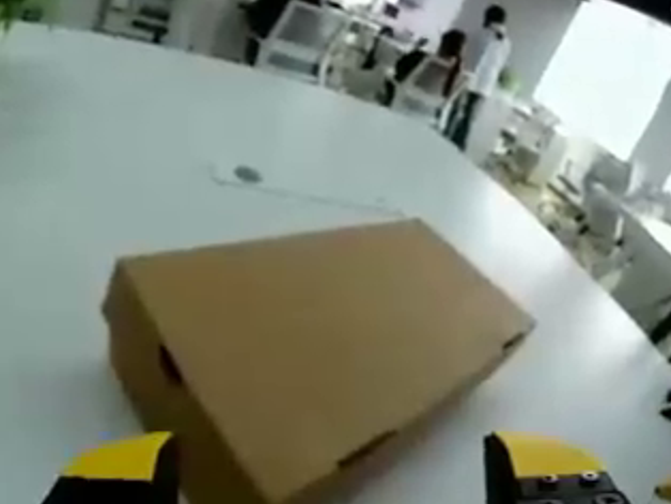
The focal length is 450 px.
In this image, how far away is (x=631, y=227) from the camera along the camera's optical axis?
2069 mm

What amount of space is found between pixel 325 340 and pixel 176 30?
2888 millimetres

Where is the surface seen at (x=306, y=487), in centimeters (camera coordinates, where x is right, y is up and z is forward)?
(-1.2, -9.9, 17.1)

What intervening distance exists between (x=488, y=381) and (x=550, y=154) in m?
4.773

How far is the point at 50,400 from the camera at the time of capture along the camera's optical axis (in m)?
0.229

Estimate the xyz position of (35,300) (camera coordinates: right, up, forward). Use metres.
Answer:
(-0.221, -0.037, 0.280)

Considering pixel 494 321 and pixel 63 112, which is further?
pixel 63 112

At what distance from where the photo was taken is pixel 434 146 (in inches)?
43.57

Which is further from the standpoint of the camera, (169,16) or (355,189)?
(169,16)

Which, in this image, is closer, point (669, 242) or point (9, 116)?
point (9, 116)

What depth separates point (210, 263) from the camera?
25.9cm

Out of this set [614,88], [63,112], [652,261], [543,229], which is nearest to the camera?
[63,112]

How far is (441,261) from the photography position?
382 mm

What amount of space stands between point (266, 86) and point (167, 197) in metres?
0.571

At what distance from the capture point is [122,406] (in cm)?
25.2

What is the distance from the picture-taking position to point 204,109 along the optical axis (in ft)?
2.279

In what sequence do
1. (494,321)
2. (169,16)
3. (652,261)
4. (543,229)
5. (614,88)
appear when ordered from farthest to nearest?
(614,88) → (169,16) → (652,261) → (543,229) → (494,321)

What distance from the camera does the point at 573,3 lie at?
487.5cm

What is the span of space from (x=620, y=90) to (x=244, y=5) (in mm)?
4548

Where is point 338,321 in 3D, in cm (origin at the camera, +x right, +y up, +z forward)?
(0.2, -4.1, 26.7)

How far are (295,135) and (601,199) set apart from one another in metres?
3.532

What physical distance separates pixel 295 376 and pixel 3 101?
0.564 m

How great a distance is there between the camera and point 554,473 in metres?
0.085
